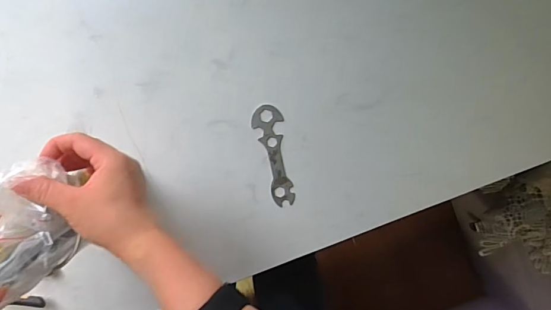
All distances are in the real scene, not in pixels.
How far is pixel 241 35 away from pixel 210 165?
165mm

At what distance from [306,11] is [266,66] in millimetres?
81

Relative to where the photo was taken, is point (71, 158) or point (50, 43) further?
point (50, 43)

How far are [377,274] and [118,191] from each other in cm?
110.3

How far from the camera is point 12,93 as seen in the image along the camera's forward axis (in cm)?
47.2

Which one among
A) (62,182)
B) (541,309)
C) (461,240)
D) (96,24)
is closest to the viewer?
(62,182)

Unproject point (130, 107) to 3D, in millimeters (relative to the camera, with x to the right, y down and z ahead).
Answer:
(-179, -58, 483)

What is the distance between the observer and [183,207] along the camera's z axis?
0.495 meters

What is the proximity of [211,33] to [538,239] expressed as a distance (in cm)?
72.5

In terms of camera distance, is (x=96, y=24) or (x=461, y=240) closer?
(x=96, y=24)

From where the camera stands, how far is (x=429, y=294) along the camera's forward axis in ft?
3.832

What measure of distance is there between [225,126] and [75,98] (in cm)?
18.5

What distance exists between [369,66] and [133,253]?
1.147 ft

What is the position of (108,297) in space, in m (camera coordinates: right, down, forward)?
(-0.222, 0.189, 0.518)

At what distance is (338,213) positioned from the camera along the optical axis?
0.499 metres

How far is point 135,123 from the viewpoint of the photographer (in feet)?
1.590

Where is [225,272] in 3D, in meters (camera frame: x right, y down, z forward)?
(-0.064, 0.149, 0.496)

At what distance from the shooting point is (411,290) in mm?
1201

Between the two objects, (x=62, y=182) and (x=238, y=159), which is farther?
(x=238, y=159)

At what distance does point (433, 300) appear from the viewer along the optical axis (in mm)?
1164

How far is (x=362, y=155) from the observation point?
0.502 m

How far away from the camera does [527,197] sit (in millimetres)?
700

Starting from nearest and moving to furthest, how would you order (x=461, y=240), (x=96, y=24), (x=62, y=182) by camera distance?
(x=62, y=182)
(x=96, y=24)
(x=461, y=240)
